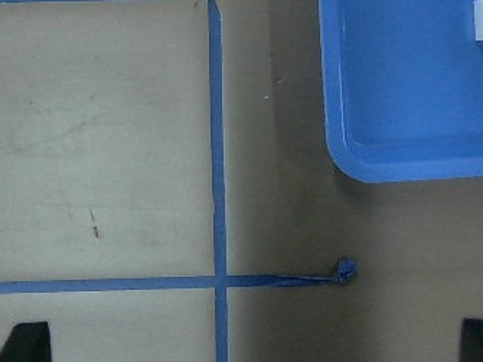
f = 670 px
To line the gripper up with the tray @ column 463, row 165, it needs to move 0.18 metres right.
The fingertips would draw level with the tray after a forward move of 0.36 metres.
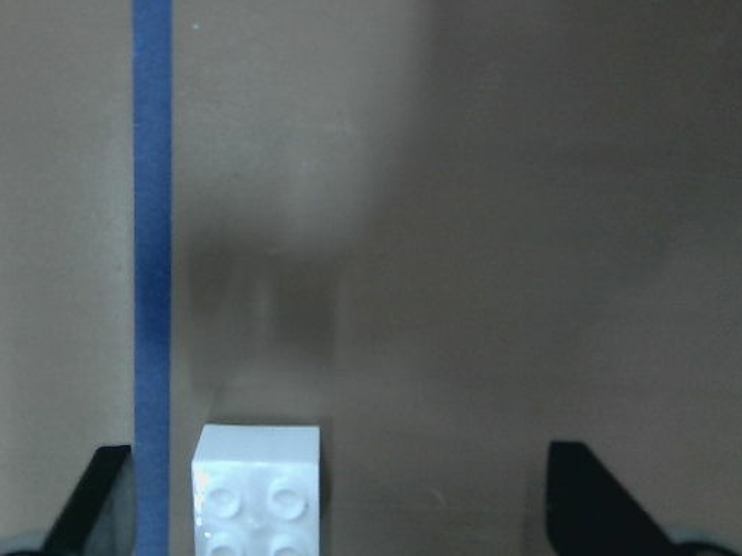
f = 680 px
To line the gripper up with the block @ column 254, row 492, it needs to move 0.02 metres left.
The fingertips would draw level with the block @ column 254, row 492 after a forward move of 0.01 metres.
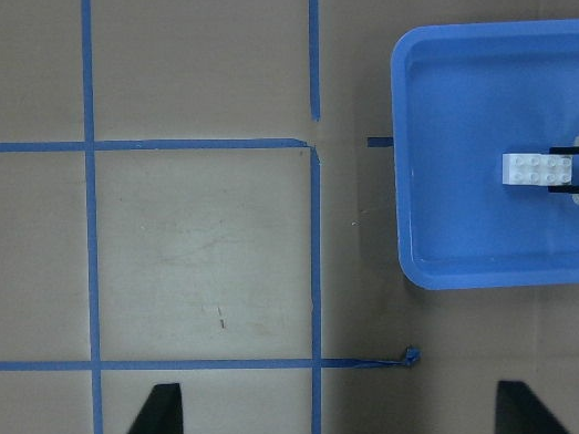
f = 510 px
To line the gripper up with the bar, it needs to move 0.23 metres right.
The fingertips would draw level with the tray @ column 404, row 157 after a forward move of 0.37 metres.
